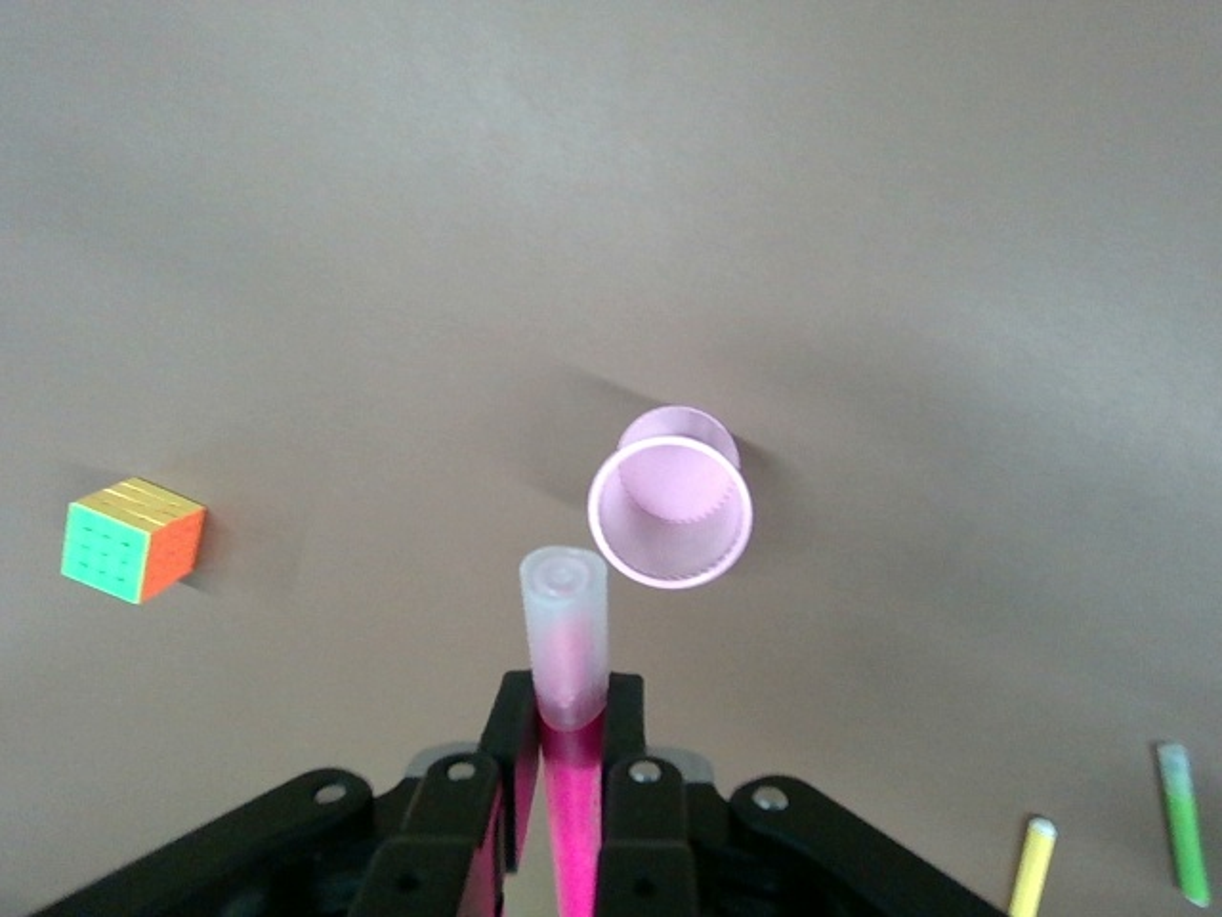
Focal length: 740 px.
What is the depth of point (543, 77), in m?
0.445
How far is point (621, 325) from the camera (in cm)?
48.2
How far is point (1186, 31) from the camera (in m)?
0.398
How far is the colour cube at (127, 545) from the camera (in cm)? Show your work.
Real size: about 8.4 cm
Edge pixels: (108, 593), (152, 484)
Size in the image = sqrt((152 - 108)^2 + (593 - 484)^2) = 118 px
Depth = focal length * real size / size in the image = 740 * 8.4 / 118 = 52.7 cm
